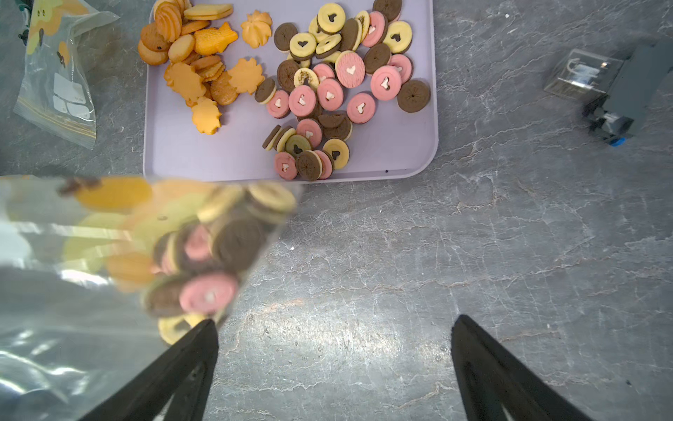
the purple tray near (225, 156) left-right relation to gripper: left
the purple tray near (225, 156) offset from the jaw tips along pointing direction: 9.4 inches
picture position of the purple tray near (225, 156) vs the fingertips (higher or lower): higher
